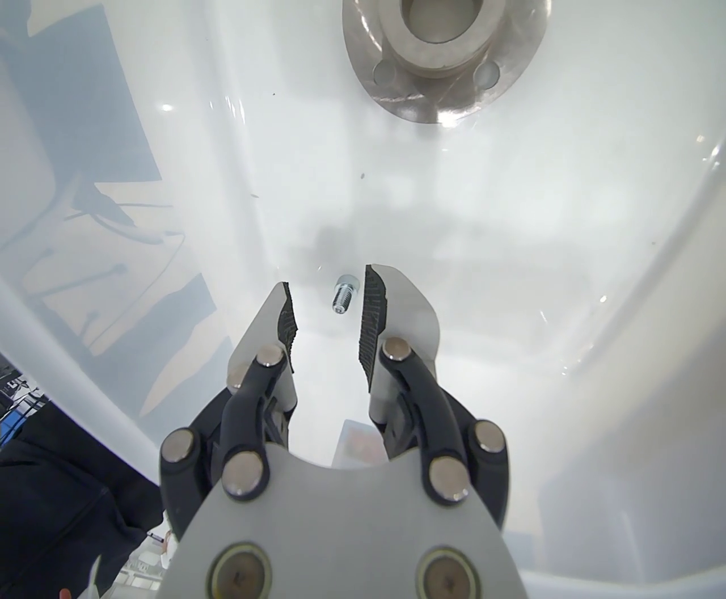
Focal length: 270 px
How far is the small silver bolt near <344, 294> from the spot at <225, 119>? No need to be exact. 93 mm
What distance is the spot at <148, 510> from the camera at? No need to be exact. 555 mm
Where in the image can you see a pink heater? I can't answer that: there isn't a pink heater in the photo.
